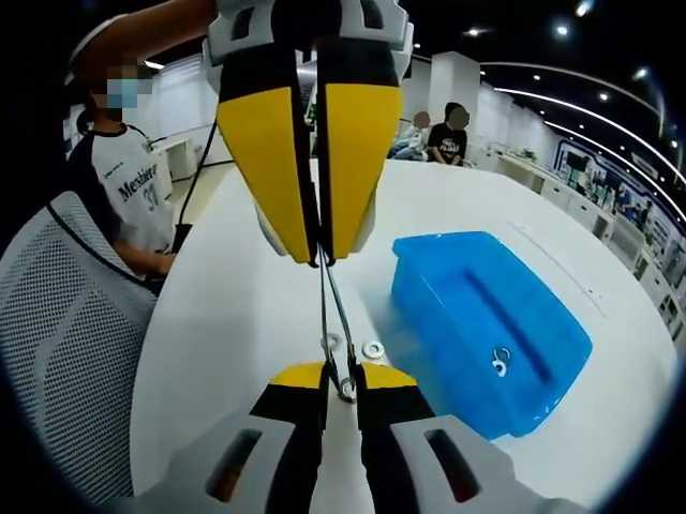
the surface at (515,126) distance to camera ... 349.8 cm
nearer to lens (the surface at (533,206) / the surface at (418,206)) ... the surface at (418,206)
sensor-to-surface at (449,85) distance ... 280.5 cm
sensor-to-surface at (490,206) distance ... 43.9 cm
Distance (the surface at (449,85), the surface at (418,206)) ... 426.4 cm
depth of the surface at (248,112) ... 4.4 cm
measured depth of the surface at (501,401) ... 7.6 cm
